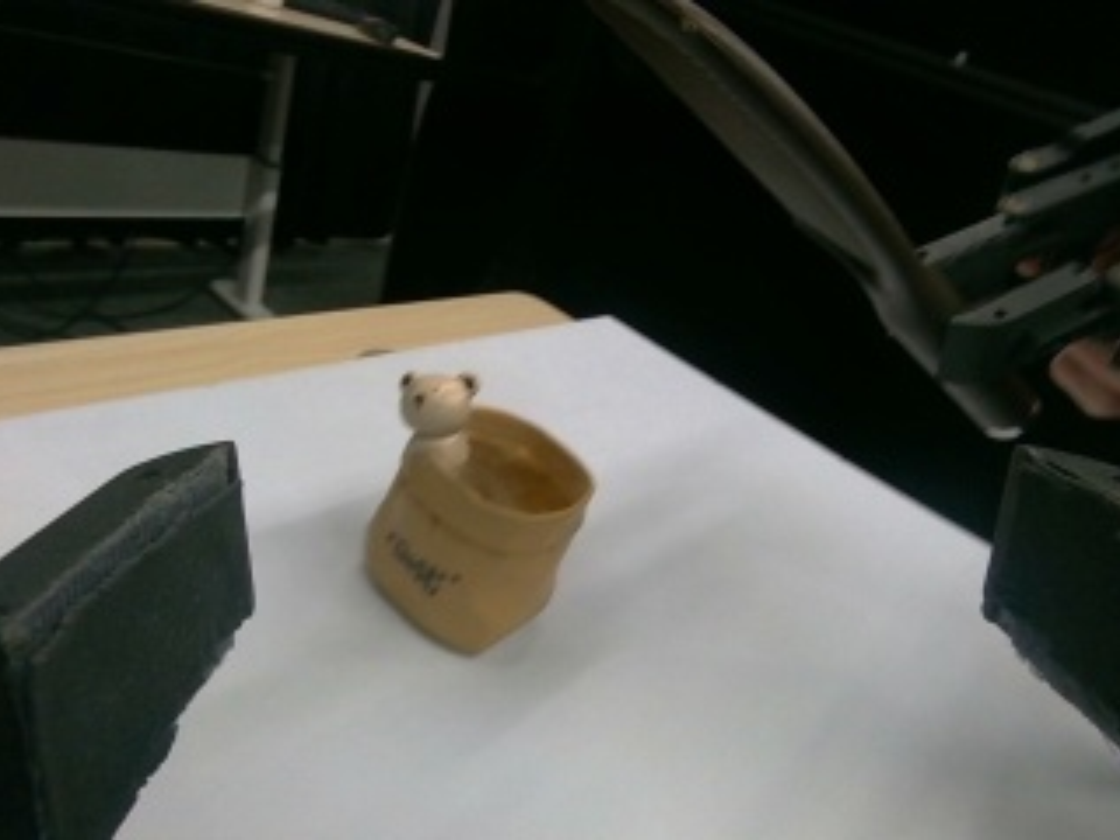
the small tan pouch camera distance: 28.5cm
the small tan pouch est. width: 7.3cm
